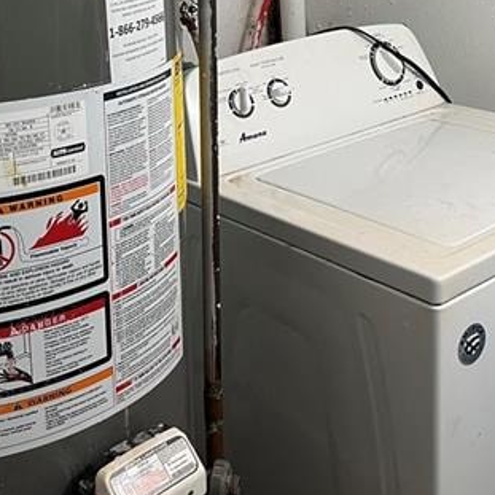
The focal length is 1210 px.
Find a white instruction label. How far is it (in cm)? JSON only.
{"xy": [69, 258], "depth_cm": 129.7}
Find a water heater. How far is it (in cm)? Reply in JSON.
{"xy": [64, 104], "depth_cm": 126.7}
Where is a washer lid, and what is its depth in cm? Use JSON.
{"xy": [440, 177], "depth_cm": 185.6}
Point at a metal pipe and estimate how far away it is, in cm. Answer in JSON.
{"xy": [212, 222], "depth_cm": 159.2}
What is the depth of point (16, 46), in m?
1.233
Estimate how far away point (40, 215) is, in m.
1.270
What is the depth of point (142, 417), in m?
1.405
